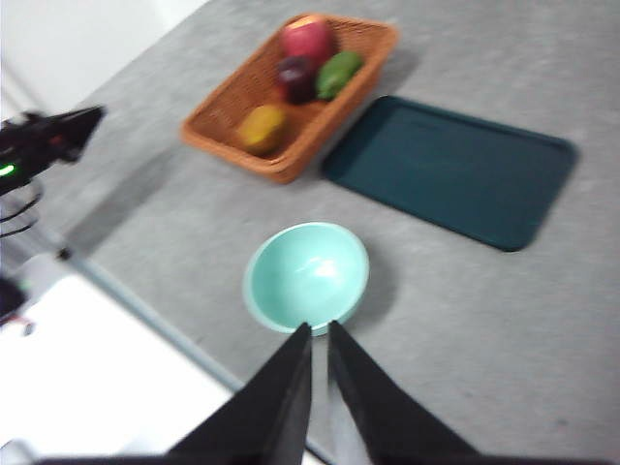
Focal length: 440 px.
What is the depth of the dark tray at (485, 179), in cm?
54.4
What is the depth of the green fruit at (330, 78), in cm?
58.9
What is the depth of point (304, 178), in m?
0.566
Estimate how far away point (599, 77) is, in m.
0.552
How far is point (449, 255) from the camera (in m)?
0.458
